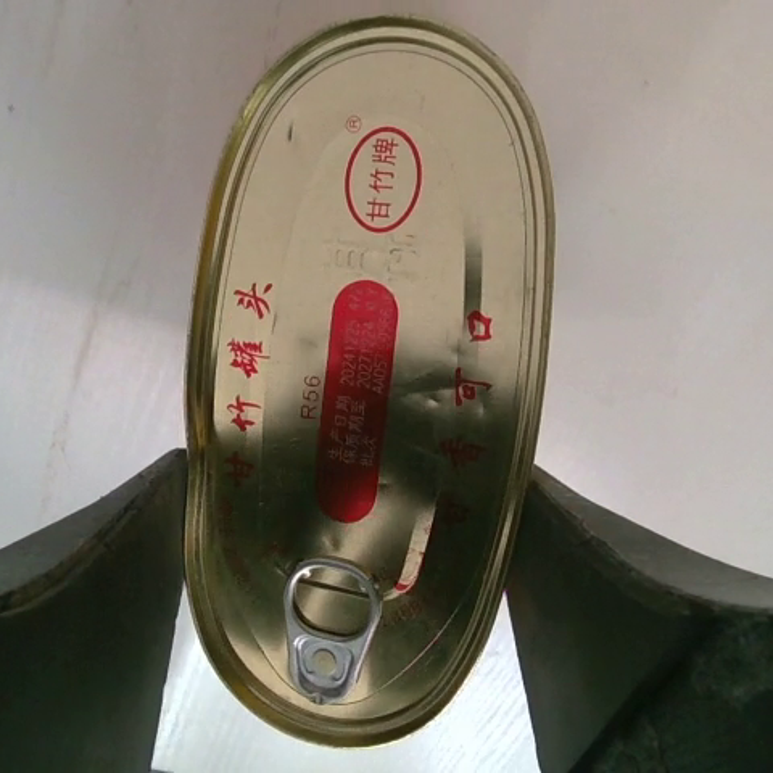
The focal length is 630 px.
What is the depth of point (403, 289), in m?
0.12
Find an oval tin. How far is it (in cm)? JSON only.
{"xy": [367, 353], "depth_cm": 11.8}
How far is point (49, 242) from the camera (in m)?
0.17
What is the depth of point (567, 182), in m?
0.17
